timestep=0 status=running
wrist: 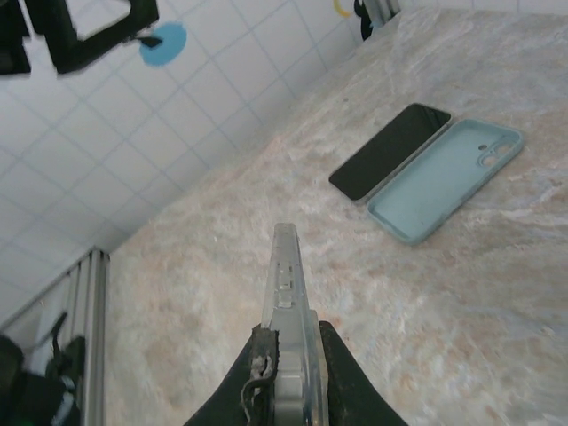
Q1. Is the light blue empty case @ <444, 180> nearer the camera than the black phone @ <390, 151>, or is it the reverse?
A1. light blue empty case

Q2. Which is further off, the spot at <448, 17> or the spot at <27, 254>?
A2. spot at <27, 254>

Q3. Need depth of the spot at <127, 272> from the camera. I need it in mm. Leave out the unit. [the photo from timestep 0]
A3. 567

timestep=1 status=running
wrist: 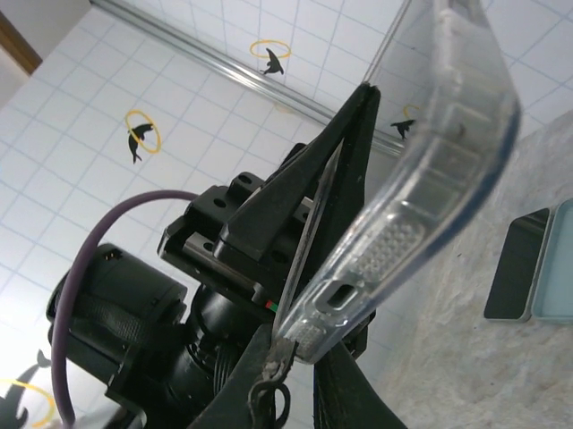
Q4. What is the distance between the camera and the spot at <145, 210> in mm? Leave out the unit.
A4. 729

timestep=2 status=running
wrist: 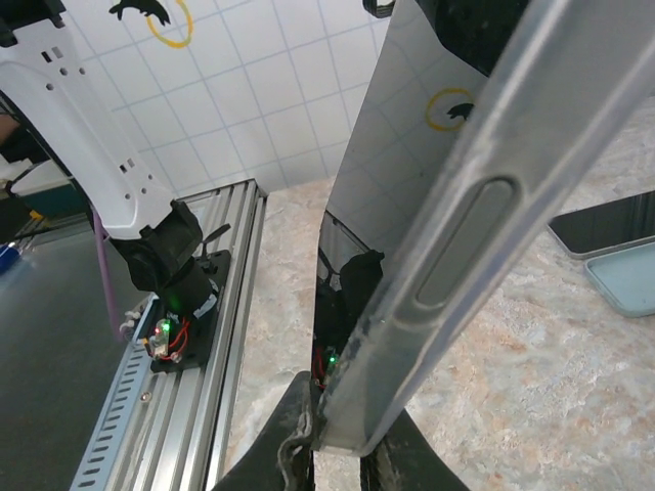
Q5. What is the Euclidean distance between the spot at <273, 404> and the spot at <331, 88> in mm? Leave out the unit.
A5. 507

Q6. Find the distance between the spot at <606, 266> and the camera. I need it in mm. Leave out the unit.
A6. 405

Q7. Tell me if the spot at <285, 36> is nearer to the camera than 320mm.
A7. no

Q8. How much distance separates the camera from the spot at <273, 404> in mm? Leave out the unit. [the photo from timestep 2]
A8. 391

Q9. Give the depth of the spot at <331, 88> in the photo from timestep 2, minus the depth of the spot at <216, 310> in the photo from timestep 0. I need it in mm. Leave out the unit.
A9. 266

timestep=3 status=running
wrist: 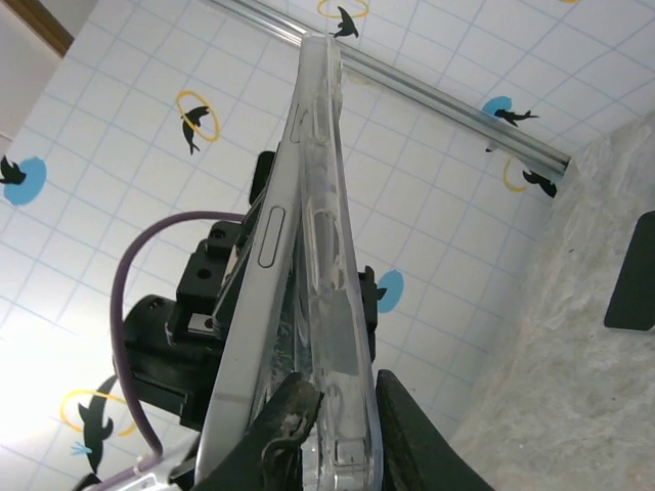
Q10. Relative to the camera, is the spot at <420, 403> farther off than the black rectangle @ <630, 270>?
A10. yes

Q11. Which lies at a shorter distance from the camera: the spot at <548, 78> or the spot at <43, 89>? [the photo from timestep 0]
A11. spot at <548, 78>

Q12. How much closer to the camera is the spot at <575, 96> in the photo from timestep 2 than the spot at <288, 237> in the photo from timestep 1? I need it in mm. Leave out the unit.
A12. 117

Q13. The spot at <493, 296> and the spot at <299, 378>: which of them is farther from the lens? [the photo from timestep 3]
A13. spot at <493, 296>

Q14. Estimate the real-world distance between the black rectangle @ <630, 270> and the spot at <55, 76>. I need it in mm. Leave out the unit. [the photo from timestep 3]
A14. 973

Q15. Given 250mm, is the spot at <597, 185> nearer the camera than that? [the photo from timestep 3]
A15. no

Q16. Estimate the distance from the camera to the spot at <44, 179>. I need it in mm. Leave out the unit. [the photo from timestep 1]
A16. 717

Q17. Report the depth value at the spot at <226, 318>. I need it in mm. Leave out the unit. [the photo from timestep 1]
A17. 165

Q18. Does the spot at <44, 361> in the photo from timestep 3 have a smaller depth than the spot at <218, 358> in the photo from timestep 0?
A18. no

